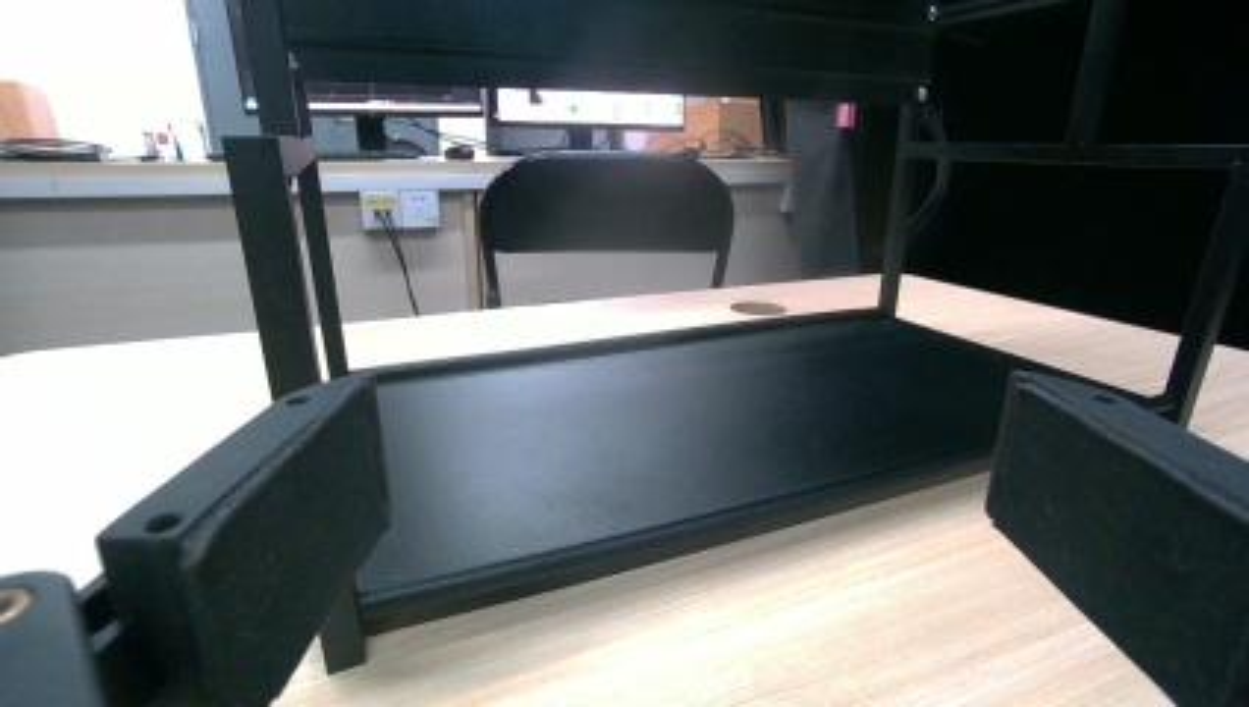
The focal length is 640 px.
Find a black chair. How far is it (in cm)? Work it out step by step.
Pixel: (605, 222)
Edges: (475, 233), (733, 210)
Size in the image = √((733 - 475)² + (233 - 210)²) = 259 px
Real size ≈ 44.9 cm
Depth = focal length × real size / size in the image = 640 × 44.9 / 259 = 110.9 cm
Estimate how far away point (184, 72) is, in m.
2.620
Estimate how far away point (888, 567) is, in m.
0.209
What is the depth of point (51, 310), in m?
1.254
